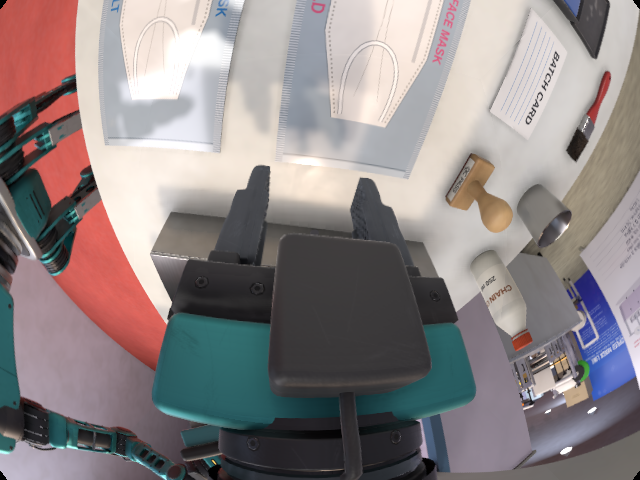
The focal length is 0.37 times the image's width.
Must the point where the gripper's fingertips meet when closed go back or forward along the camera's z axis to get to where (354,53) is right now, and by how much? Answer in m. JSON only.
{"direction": "back", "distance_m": 0.024}

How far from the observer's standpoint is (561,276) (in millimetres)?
2729

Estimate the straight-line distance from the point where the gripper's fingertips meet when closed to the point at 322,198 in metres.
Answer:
0.072

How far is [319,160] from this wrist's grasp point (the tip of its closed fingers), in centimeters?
5.2

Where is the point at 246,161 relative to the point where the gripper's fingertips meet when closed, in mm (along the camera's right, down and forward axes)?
(-58, -33, 35)

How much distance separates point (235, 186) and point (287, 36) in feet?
0.449

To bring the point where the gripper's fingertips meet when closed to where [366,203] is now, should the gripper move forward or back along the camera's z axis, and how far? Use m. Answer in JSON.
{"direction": "back", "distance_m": 0.026}

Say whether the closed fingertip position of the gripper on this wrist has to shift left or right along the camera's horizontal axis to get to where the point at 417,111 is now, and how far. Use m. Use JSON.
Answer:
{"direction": "right", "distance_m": 0.085}

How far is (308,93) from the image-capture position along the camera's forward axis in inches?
5.96

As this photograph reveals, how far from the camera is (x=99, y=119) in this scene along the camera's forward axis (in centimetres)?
12.9

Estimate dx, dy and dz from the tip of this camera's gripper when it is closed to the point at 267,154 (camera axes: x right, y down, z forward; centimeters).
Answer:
(-3.9, -3.8, 3.3)

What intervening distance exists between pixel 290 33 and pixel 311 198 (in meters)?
0.147

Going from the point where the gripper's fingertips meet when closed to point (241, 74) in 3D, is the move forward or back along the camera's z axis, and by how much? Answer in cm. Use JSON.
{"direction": "back", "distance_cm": 1.8}

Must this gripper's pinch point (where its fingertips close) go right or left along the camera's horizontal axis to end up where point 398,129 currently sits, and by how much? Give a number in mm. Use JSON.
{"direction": "right", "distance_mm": 70}

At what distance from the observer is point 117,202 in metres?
0.196

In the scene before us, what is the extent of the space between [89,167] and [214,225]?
79.6cm

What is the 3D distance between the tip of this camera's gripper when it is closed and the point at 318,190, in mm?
65

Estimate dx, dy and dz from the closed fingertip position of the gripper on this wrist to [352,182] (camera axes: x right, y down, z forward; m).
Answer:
(0.035, -0.019, 0.060)

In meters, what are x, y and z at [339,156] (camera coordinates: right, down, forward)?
(0.016, -0.071, 0.192)

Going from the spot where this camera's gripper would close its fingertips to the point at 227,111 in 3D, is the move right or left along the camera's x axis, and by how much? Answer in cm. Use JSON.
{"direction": "left", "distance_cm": 6.7}
